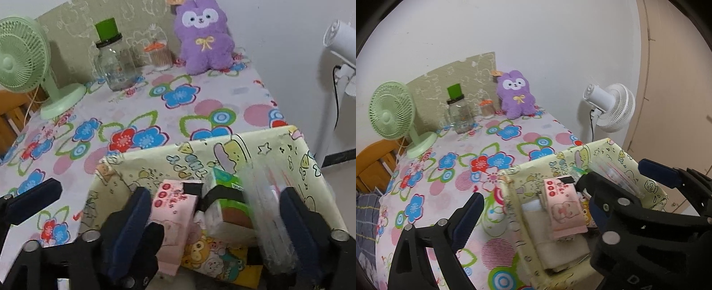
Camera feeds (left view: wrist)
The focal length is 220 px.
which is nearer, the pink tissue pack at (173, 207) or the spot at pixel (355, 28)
pink tissue pack at (173, 207)
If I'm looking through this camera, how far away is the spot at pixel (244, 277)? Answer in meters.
0.158
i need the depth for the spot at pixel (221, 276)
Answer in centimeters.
15.9
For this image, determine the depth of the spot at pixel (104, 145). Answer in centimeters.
40.7
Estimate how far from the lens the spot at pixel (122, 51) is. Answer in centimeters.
51.3
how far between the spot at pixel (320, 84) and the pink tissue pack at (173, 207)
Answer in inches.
30.1
